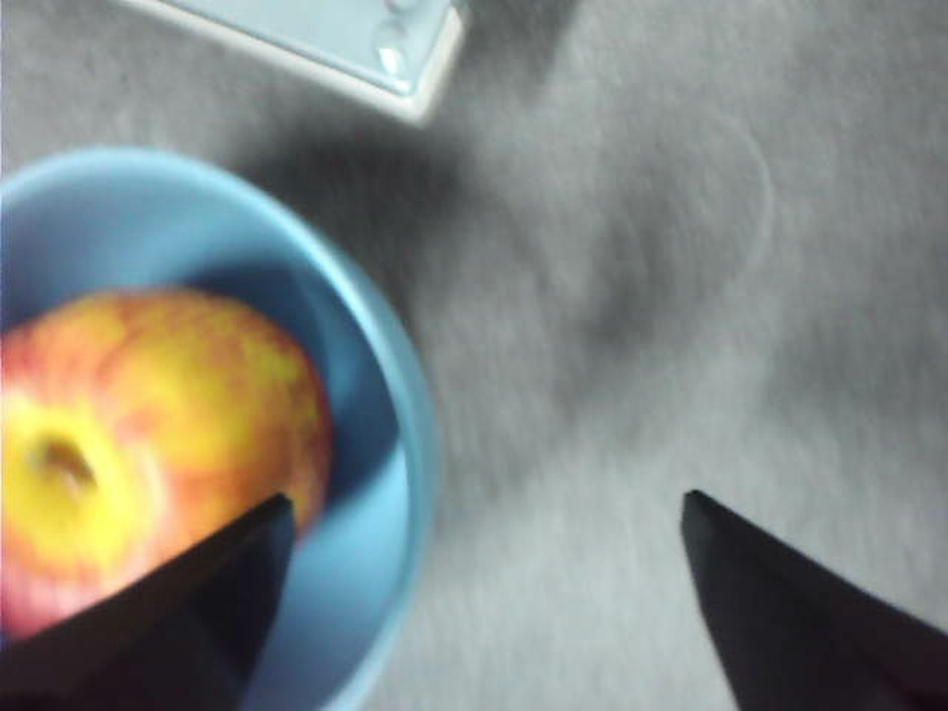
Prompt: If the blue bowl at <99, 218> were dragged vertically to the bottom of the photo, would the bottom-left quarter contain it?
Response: Yes

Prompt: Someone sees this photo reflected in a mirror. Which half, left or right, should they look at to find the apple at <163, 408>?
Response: Right

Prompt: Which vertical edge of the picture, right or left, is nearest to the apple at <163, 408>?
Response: Left

